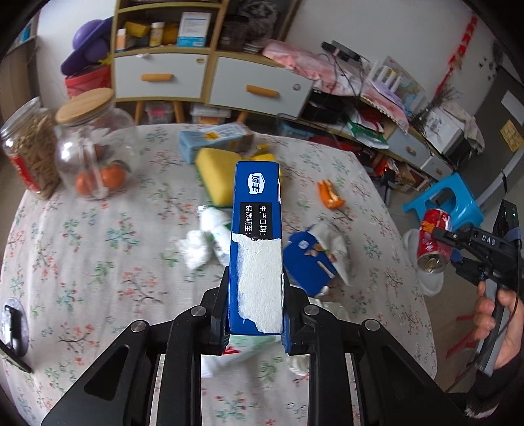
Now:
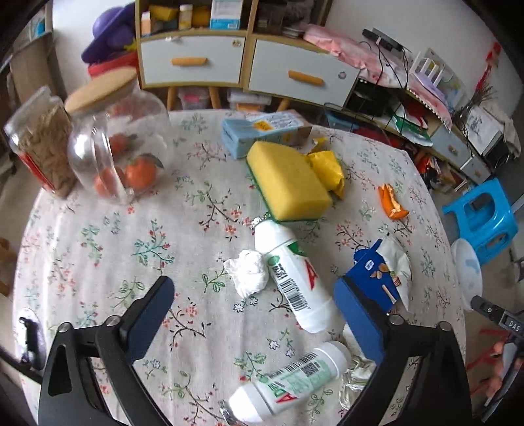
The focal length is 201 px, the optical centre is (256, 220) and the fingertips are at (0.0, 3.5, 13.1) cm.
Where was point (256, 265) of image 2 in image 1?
[199, 240]
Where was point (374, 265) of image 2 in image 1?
[309, 245]
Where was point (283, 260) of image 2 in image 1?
[221, 236]
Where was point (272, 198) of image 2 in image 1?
[213, 190]
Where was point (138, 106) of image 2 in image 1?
[113, 120]
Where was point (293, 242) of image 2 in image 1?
[229, 223]
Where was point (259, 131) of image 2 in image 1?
[208, 140]
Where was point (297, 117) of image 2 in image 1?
[243, 127]
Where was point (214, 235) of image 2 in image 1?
[170, 223]
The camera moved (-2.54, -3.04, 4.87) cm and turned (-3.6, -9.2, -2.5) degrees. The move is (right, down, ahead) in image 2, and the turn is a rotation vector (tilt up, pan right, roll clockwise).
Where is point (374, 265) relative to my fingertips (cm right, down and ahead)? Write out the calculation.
Same point in image 1: (309, 245)
Lens distortion: too large to triangulate
Depth ≈ 19.3 cm
Right of the camera ≈ 13.3 cm
Down from the camera ≈ 5.1 cm
From the fingertips = (right, down, depth) - fingertips = (13.3, 5.1, 19.3) - (0.0, 3.5, 13.1) = (13.3, 1.6, 6.2) cm
Would closing now pinch that exact spot? no
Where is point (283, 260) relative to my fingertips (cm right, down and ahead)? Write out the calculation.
Same point in image 1: (221, 236)
Lens distortion: small
With the camera's turn undone = (221, 236) rotated by (3.6, 9.2, 2.5) degrees = (253, 222)
Shift in y = 222 - 260 = -38 px
Pixels from centre = 222 - 220 = 2 px
Depth = (focal length * move down - pixels from centre * move ahead) / shift = (201 * (-3.04) - 2 * 4.87) / (-38) = (-611.04 - 9.74) / (-38) = -620.78 / (-38) = 16.3 cm
Right of the camera = (x - centre x) * depth / focal length = (283 - 256) * 16.3 / 201 = 2.2 cm
Down from the camera = (y - centre y) * depth / focal length = (260 - 220) * 16.3 / 201 = 3.2 cm
From the fingertips = (right, down, depth) - fingertips = (2.2, 3.2, 16.3) - (0.0, 3.5, 13.1) = (2.2, -0.3, 3.2) cm
Would closing now pinch that exact spot? no
